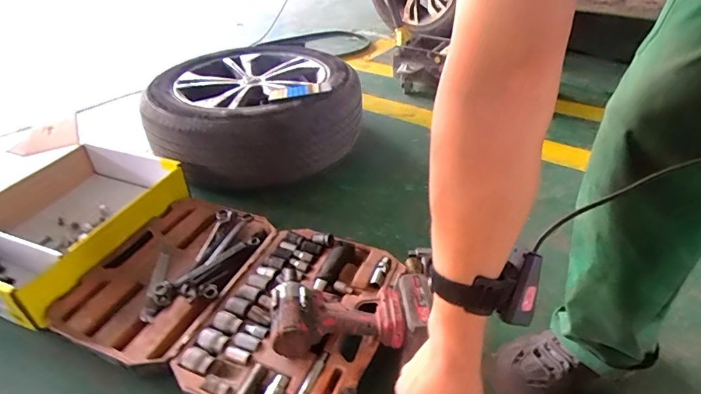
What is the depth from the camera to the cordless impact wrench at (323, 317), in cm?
69.0
